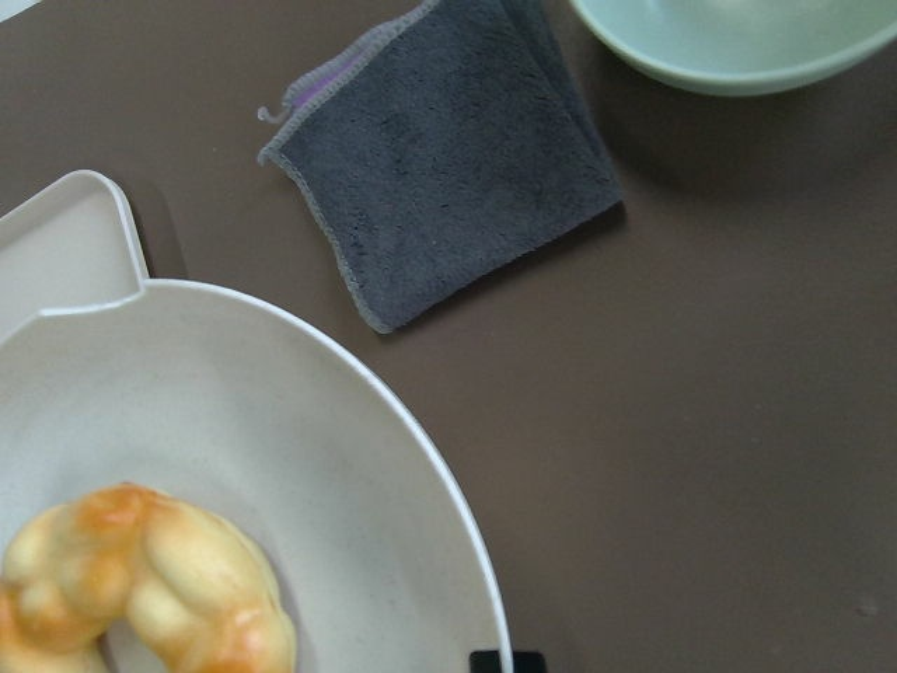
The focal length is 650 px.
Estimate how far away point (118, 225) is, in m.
0.37
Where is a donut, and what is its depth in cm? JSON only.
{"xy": [135, 554], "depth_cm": 18.9}
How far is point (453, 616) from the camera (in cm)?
17.0
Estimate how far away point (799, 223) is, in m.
0.24
